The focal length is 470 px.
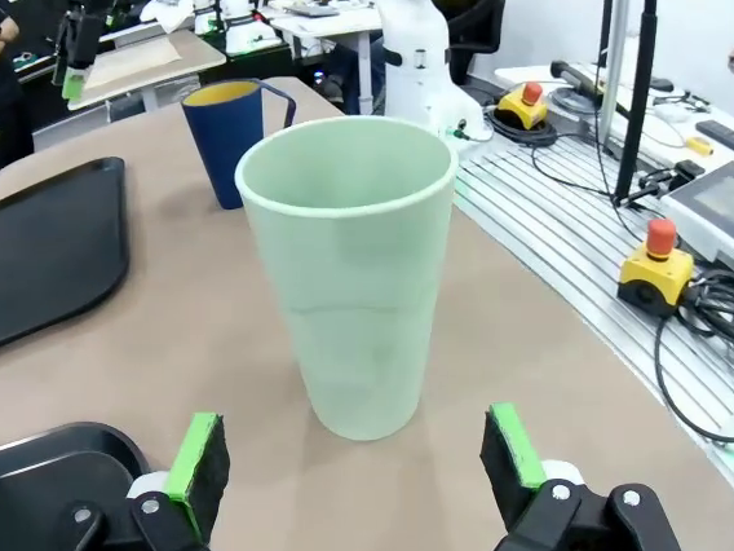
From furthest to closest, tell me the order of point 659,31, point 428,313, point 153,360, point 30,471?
point 659,31
point 153,360
point 30,471
point 428,313

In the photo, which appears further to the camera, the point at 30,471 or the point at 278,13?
the point at 278,13

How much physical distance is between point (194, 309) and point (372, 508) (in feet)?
0.691

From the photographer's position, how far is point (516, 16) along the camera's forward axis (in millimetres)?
2767

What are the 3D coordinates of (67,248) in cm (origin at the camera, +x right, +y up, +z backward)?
(-31.7, 3.1, -42.7)

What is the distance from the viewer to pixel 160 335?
0.328 m

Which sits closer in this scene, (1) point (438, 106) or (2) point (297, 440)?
(2) point (297, 440)

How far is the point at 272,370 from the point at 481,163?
626mm

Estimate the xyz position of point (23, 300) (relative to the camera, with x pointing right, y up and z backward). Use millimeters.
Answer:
(-331, -22, -366)

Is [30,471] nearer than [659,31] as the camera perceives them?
Yes

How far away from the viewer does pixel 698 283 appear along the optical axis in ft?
1.636

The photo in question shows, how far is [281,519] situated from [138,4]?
4.662 m

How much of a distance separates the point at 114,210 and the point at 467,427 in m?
0.443

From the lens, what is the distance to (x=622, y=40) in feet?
2.181

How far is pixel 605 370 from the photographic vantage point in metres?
0.284

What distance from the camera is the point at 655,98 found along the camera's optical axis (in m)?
0.967

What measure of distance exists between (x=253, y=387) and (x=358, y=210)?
185mm

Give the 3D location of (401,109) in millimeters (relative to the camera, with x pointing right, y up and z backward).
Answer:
(61, 292, -789)

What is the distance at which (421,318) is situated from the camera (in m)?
0.203

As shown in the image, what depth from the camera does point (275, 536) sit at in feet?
0.699

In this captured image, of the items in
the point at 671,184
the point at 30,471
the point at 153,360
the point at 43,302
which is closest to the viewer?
the point at 30,471

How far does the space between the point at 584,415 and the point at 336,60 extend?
259.2 cm

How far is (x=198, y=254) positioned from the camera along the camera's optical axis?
40.6 cm
